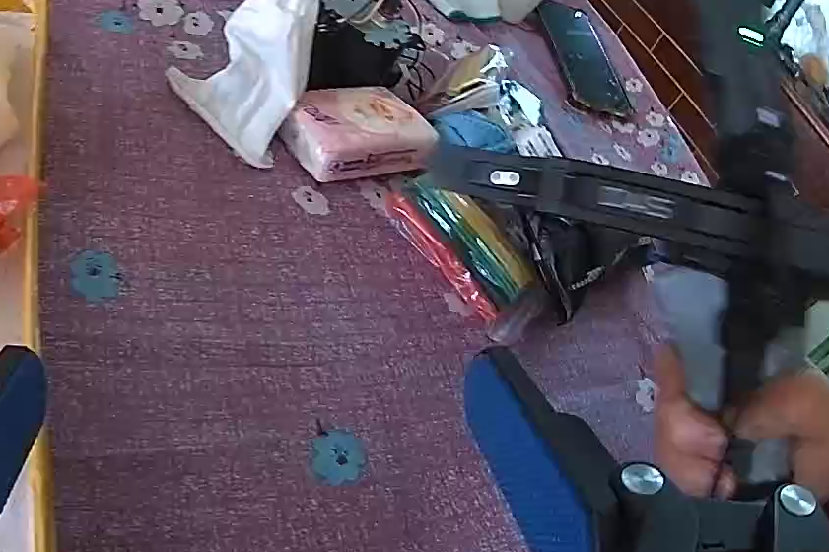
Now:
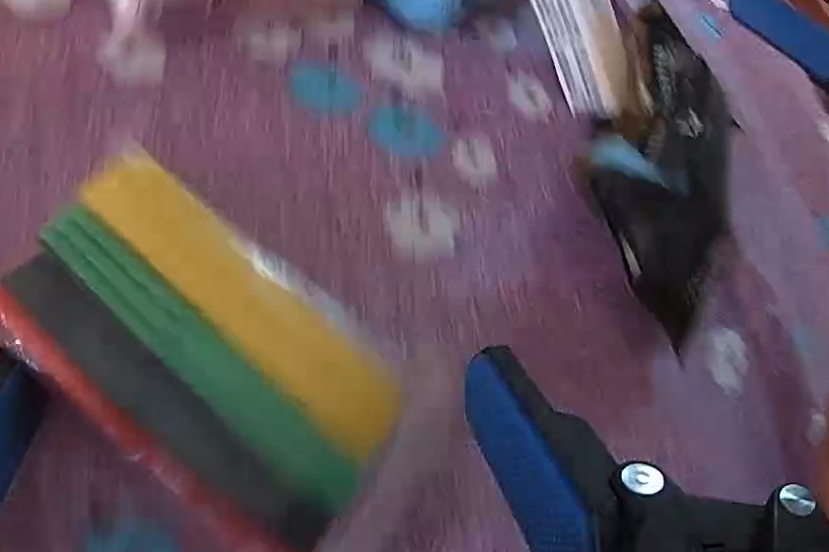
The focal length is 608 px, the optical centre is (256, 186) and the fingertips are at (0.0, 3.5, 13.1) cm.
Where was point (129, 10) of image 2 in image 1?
[316, 174]
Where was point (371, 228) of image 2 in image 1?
[438, 302]
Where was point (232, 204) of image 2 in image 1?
[372, 287]
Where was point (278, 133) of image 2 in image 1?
[389, 249]
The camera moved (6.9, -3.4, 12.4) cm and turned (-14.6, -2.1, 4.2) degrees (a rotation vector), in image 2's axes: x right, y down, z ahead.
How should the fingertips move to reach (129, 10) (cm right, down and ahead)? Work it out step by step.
Same point in image 1: (316, 174)
Lens distortion: small
With the camera's turn undone = (316, 174) rotated by (14.6, 2.1, -4.2) degrees = (335, 9)
Parallax in x = 335 - 129 = 206 px
Pixels from centre = 335 - 256 = 79 px
Depth = (focal length · move right - pixels from centre · move ahead) / parallax = (608 · 6.9 - 79 · 12.4) / 206 = (4195.2 - 979.6) / 206 = 3215.6 / 206 = 15.6 cm
Right of the camera ≈ -3.4 cm
Down from the camera ≈ -4.7 cm
From the fingertips = (right, down, depth) - fingertips = (-3.4, -4.7, 15.6) - (0.0, 3.5, 13.1) = (-3.4, -8.2, 2.5) cm
If I closed now, would that point be between the fingertips? no
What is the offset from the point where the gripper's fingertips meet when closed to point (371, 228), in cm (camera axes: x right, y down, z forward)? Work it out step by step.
Same point in image 1: (438, 302)
Lens distortion: small
With the camera's turn undone = (438, 302) rotated by (14.6, 2.1, -4.2) degrees = (462, 132)
Parallax in y = 132 - 228 = -96 px
Pixels from centre = 132 - 186 = -54 px
Depth = (focal length · move down - pixels from centre · move ahead) / parallax = (608 · (-3.4) - (-54) · 12.4) / (-96) = (-2067.2 - (-669.6)) / (-96) = -1397.6 / (-96) = 14.6 cm
Right of the camera = (x - centre x) · depth / focal length = (371 - 256) · 14.6 / 608 = 2.8 cm
Down from the camera = (y - centre y) · depth / focal length = (228 - 186) · 14.6 / 608 = 1.0 cm
From the fingertips = (right, down, depth) - fingertips = (2.8, 1.0, 14.6) - (0.0, 3.5, 13.1) = (2.8, -2.5, 1.5) cm
If I closed now, would that point be between the fingertips? no
